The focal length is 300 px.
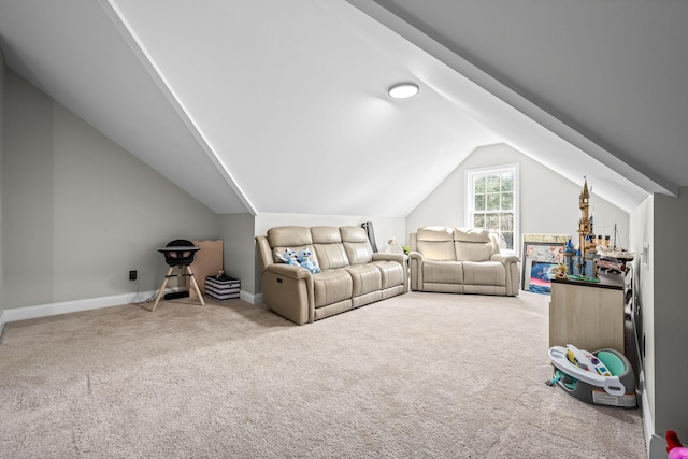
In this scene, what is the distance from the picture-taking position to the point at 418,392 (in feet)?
6.16

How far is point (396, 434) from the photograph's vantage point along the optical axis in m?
1.51

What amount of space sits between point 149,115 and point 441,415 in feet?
11.5

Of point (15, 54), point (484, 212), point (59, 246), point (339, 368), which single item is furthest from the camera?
point (484, 212)

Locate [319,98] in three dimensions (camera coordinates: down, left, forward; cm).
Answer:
(-129, 24, 294)

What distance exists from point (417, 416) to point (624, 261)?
90.7 inches

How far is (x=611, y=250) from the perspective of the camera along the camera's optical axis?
278cm

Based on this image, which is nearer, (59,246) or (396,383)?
(396,383)

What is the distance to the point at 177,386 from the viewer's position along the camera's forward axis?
6.38 ft

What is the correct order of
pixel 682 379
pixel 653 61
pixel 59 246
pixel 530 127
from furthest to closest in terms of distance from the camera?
pixel 59 246
pixel 530 127
pixel 682 379
pixel 653 61

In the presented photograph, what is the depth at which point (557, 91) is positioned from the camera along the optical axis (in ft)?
3.72

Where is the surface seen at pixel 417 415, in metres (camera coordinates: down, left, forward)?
(1.03, -0.41, 1.66)

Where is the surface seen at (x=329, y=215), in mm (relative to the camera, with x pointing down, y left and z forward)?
(-232, 241, 4965)

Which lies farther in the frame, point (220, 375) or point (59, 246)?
point (59, 246)

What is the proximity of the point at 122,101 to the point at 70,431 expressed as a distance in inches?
109

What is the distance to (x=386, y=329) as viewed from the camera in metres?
3.01

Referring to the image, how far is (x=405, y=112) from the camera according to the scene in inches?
145

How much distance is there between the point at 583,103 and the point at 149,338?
3.46 m

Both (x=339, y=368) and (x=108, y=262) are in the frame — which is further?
(x=108, y=262)

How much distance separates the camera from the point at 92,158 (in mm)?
3617

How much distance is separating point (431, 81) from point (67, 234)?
165 inches

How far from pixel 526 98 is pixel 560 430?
5.40 ft

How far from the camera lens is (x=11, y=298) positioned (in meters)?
3.14
